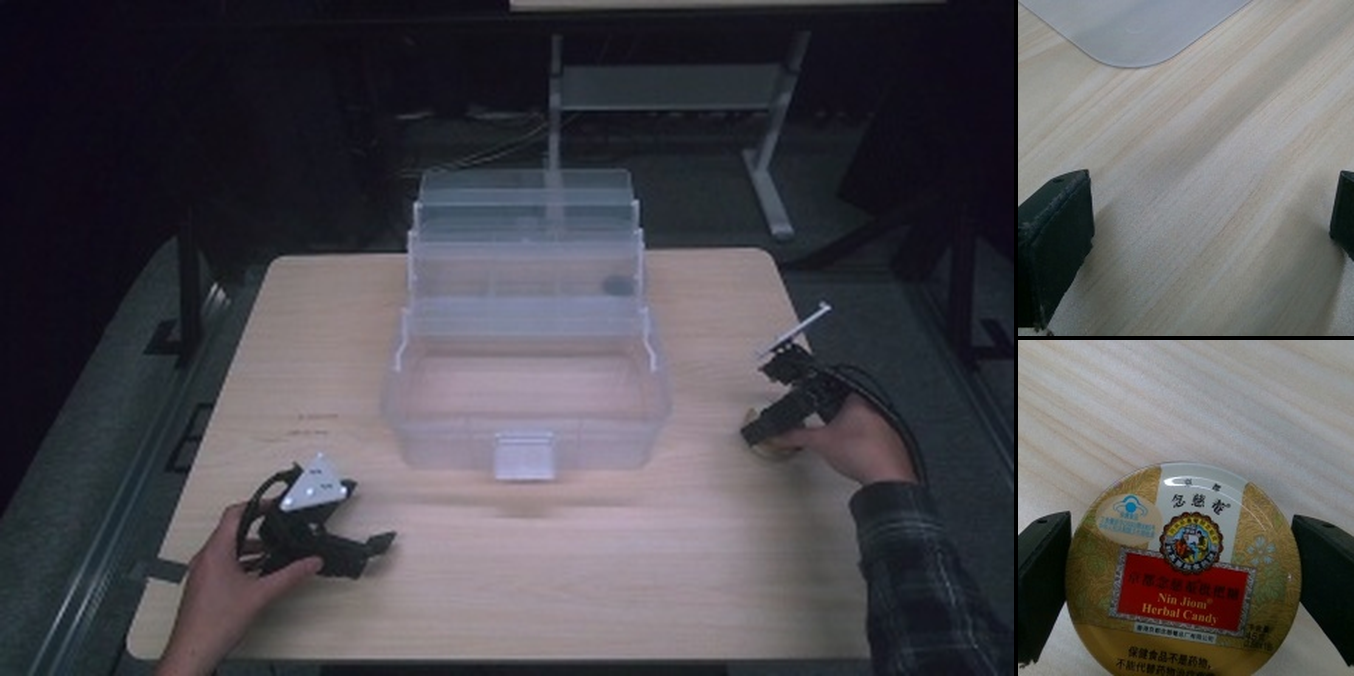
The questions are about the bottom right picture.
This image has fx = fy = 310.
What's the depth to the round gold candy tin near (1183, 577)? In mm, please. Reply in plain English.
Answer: From the viewpoint of this photo, the round gold candy tin near (1183, 577) is 80 millimetres away.
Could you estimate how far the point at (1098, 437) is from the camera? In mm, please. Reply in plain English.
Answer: The camera sees the point at (1098, 437) at a depth of 117 millimetres.
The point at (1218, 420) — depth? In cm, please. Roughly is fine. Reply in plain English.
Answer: The point at (1218, 420) appears at a camera distance of 12 centimetres.
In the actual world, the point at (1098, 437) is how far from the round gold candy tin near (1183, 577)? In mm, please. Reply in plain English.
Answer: The distance of the point at (1098, 437) from the round gold candy tin near (1183, 577) is about 68 millimetres.
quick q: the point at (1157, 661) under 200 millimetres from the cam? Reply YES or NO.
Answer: YES
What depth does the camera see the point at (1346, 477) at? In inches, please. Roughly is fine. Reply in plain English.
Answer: The distance between the lens and the point at (1346, 477) is 5 inches.
